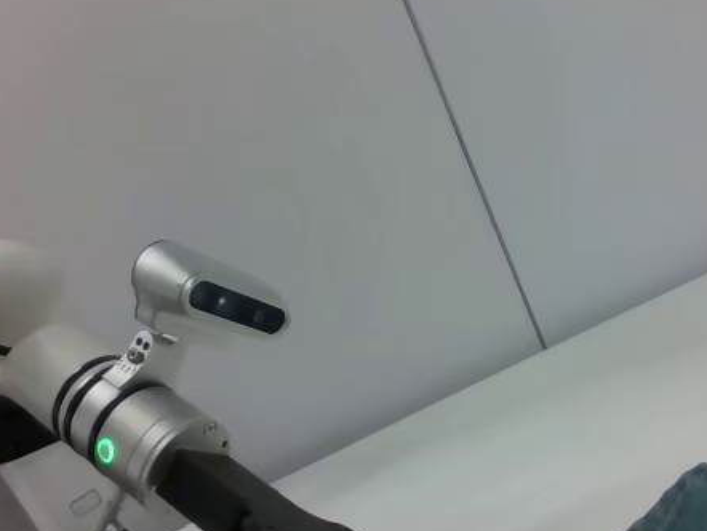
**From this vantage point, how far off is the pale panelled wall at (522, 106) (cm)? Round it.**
Somewhere near 85 cm.

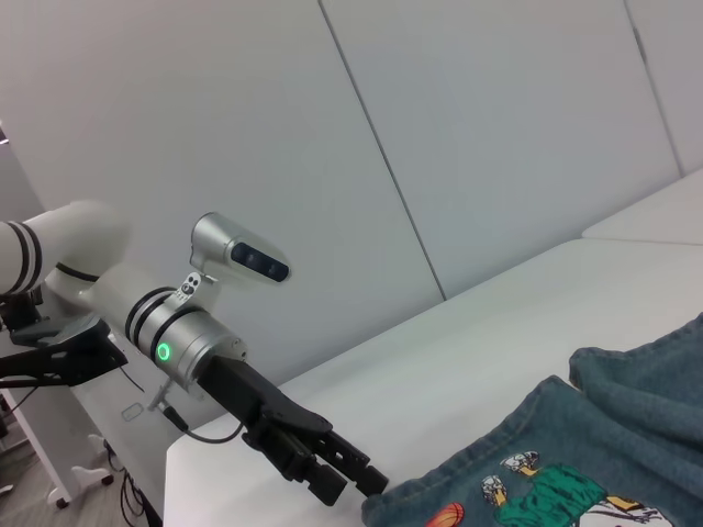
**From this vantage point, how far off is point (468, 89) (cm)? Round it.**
Somewhere near 86 cm.

